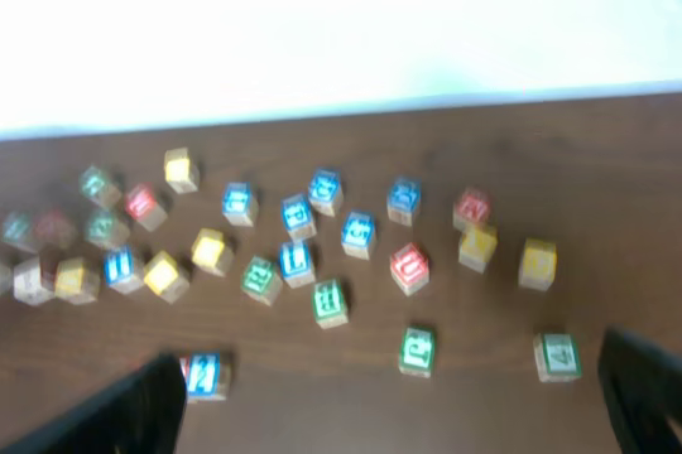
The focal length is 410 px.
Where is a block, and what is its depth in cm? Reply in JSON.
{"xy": [553, 347], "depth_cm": 37.4}
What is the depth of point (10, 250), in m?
0.526
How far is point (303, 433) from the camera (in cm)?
38.7
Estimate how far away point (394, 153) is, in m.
0.541
